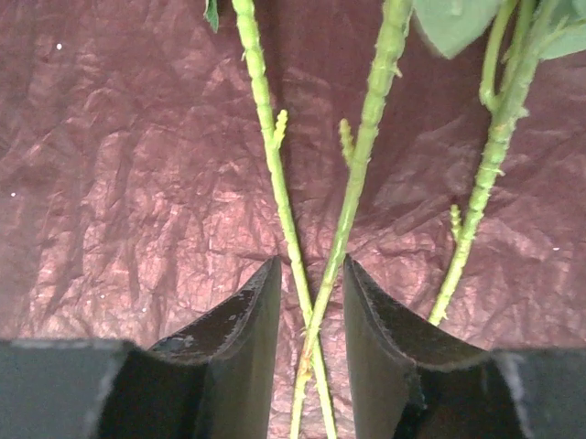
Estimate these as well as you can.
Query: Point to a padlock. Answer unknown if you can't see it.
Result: unknown
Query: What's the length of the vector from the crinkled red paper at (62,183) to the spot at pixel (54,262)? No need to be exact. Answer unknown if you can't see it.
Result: I get 2 inches.
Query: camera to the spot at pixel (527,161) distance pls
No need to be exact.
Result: Approximately 5 inches.
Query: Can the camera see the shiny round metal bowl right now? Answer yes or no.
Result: no
